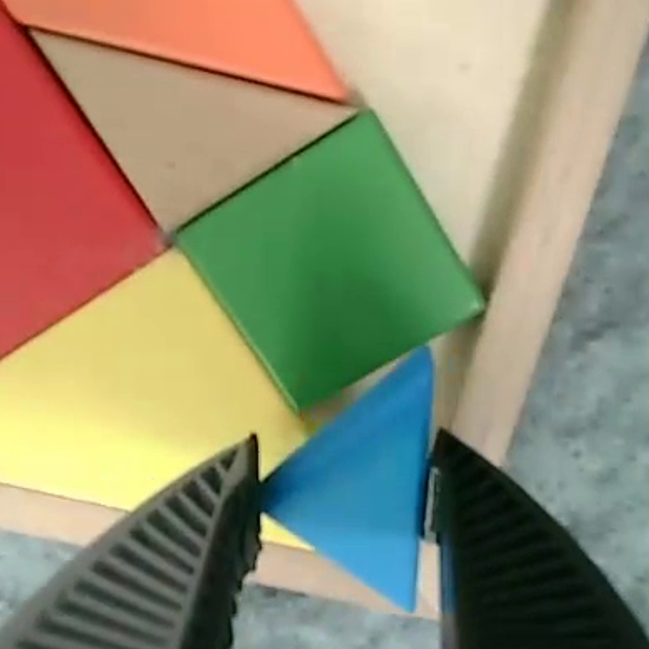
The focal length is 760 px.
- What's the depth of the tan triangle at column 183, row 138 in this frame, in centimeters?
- 11.2 centimeters.
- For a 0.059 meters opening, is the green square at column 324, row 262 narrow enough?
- Yes.
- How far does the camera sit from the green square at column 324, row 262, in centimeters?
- 11.7 centimeters.
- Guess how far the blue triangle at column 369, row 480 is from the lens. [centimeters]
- 11.3 centimeters.
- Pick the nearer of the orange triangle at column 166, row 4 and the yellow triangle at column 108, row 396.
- The orange triangle.
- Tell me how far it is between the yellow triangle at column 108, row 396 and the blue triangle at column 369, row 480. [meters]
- 0.047 meters.
